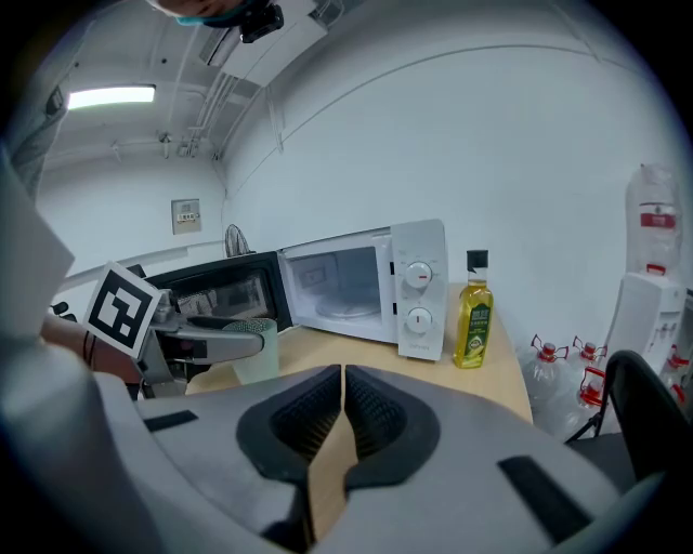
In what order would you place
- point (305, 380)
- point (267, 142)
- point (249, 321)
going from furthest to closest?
point (267, 142), point (249, 321), point (305, 380)

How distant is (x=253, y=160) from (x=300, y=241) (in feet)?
4.280

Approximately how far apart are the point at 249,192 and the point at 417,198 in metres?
1.913

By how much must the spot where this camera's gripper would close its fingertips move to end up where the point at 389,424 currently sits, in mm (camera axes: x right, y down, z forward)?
(27, 13, -47)

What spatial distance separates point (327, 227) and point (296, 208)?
395mm

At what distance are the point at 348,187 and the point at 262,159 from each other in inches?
49.16

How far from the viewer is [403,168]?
771mm

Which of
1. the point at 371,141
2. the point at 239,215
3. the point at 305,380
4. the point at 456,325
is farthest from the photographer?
the point at 239,215

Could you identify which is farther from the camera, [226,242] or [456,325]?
[226,242]

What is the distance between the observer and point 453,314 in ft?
1.387

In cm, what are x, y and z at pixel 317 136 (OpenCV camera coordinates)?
(-21.9, -111.5, 100.8)

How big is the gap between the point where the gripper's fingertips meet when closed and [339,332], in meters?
0.310

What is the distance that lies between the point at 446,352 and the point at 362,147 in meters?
1.146

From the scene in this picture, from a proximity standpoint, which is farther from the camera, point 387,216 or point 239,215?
point 239,215

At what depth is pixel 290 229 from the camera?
54.96 inches

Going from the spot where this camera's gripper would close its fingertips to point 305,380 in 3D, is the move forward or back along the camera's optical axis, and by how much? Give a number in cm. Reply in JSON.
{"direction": "back", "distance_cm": 2.6}

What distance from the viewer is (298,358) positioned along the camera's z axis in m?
0.343

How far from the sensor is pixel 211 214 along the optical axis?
2055 millimetres

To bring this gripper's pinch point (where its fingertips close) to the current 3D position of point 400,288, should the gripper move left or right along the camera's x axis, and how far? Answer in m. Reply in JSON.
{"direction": "right", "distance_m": 0.096}

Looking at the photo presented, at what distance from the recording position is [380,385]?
0.244 feet

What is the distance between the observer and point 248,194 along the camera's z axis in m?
1.705

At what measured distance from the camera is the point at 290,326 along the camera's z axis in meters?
0.478

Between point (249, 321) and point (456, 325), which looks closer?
point (249, 321)

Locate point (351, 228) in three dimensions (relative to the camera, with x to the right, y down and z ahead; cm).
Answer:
(3.3, -35.0, 105.5)

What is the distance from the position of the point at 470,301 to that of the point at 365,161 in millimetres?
1020

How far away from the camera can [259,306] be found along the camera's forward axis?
0.427 metres

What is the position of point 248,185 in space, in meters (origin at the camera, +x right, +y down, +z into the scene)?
(-1.206, -1.185, 1.672)
